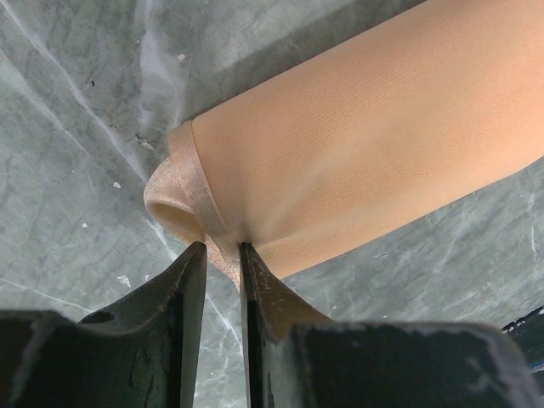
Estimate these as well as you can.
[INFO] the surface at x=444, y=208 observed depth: 17.8 cm
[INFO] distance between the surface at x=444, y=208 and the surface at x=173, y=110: 13.1 cm
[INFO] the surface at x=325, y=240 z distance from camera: 13.8 cm
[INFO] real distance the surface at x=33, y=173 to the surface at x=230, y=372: 15.8 cm
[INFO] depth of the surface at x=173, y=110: 12.2 cm
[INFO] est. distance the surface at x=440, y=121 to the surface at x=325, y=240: 5.4 cm
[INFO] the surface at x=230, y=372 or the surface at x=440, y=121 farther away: the surface at x=230, y=372
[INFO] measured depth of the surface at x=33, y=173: 12.2 cm
